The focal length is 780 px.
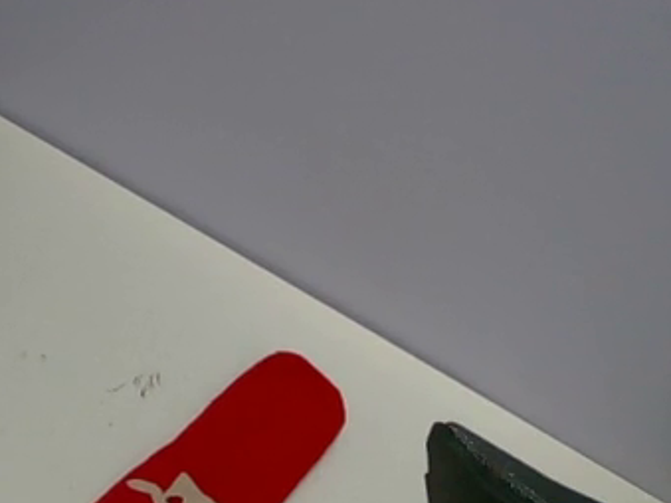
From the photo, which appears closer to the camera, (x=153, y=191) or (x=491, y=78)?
(x=491, y=78)

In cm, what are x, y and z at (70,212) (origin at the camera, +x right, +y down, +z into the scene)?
(-20.7, -3.1, 59.3)

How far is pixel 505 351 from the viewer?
66.4 cm

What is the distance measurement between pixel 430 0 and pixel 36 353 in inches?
13.51

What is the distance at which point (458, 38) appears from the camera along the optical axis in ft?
1.765

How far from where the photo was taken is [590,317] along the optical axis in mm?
631

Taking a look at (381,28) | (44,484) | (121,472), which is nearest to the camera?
(44,484)

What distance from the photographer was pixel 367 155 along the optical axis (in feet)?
1.949

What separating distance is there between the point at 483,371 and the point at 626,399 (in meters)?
0.116

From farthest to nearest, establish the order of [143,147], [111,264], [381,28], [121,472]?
[143,147] > [111,264] > [381,28] > [121,472]

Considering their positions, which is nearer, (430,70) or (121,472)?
(121,472)

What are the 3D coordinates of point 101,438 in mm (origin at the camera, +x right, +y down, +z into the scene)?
(-149, 119, 472)

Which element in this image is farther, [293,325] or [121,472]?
[293,325]

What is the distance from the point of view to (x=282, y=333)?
62.1cm

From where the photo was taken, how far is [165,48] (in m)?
0.578

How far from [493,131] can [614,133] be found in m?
0.077

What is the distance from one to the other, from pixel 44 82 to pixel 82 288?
0.584ft

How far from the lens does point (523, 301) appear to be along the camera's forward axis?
635mm

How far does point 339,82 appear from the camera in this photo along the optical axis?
56.7 cm

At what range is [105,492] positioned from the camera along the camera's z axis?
0.447 metres

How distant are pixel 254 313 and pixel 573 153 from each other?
259 mm

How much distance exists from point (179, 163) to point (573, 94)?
0.960 ft

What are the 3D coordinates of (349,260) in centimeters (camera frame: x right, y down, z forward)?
(1.0, 0.8, 64.5)
